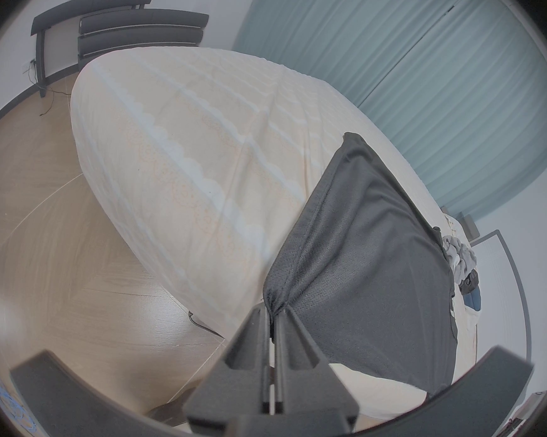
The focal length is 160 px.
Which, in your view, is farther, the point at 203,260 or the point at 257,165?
the point at 257,165

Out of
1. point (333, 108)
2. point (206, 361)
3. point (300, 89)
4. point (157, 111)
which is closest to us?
point (157, 111)

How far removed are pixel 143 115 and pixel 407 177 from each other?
2.863 ft

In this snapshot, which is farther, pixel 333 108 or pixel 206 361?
pixel 333 108

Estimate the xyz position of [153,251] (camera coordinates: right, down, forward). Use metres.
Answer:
(-0.119, 0.032, 0.136)

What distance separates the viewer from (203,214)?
4.61 inches

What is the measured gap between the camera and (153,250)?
0.134m

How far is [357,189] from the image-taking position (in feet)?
0.732

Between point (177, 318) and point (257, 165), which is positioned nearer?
point (257, 165)

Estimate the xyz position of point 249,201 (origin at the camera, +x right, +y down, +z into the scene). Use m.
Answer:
(-0.021, -0.015, 0.137)

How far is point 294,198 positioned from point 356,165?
178mm

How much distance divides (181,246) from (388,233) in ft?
0.935

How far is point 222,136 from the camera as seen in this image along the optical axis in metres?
0.160

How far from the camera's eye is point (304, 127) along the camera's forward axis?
0.263 metres

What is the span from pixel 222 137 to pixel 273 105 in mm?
160

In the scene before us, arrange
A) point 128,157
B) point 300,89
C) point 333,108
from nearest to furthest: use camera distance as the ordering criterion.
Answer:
point 128,157 → point 300,89 → point 333,108

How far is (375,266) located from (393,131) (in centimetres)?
169.7

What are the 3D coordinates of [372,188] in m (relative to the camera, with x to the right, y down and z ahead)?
(0.178, -0.054, 0.263)

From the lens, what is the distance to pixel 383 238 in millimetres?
220

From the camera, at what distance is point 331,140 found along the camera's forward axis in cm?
29.6

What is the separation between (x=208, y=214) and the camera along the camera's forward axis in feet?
0.389

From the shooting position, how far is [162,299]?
1.244 feet

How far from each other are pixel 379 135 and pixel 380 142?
21.2 centimetres
